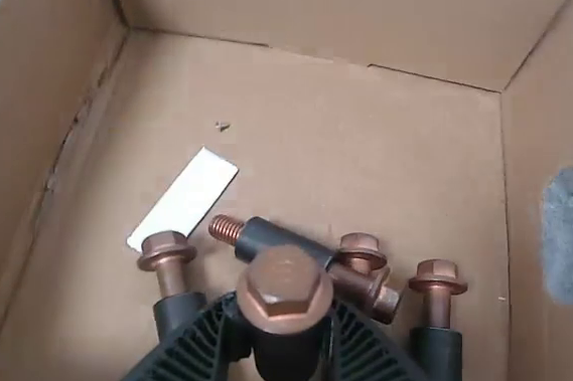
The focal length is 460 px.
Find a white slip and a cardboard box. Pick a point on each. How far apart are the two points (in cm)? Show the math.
White slip: at (185, 203), depth: about 18.4 cm
Cardboard box: at (331, 24), depth: about 20.0 cm
Difference in the image plane: about 9.9 cm
Depth difference = 20.0 - 18.4 = 1.6 cm
Total distance = sqrt(difference in the image plane^2 + depth difference^2) = sqrt(9.9^2 + 1.6^2) = 10.0 cm
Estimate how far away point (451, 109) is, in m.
0.218
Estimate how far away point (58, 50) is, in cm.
15.7
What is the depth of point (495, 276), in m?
0.190
